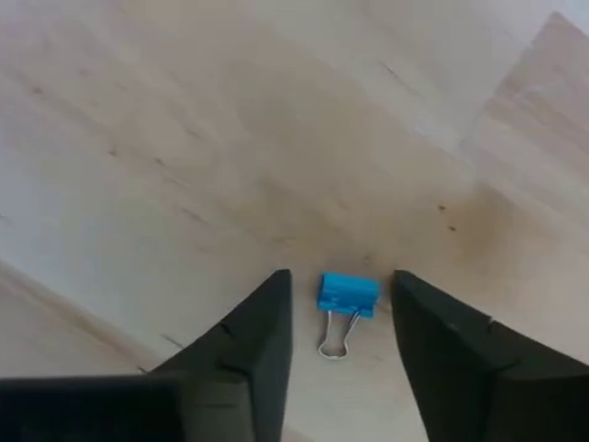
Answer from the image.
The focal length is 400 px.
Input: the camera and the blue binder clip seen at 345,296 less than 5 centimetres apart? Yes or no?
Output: No.
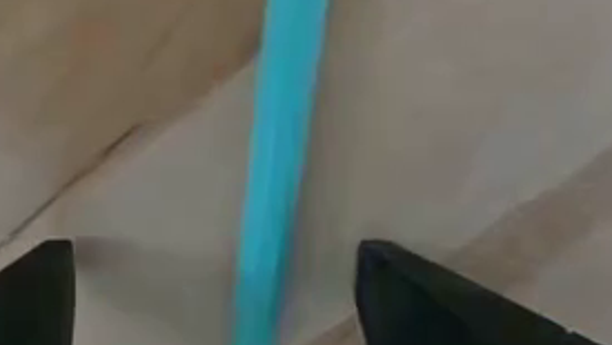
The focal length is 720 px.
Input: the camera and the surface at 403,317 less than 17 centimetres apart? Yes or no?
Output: Yes.
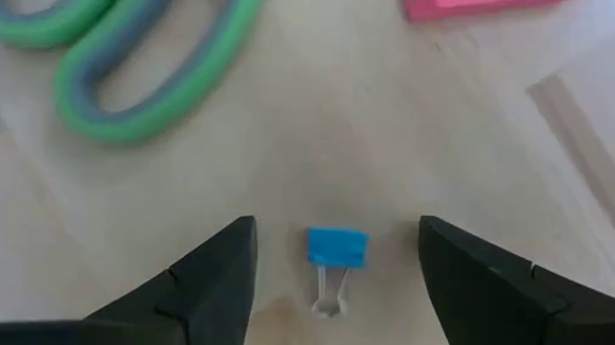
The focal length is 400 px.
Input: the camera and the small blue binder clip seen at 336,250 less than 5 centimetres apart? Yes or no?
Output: No.
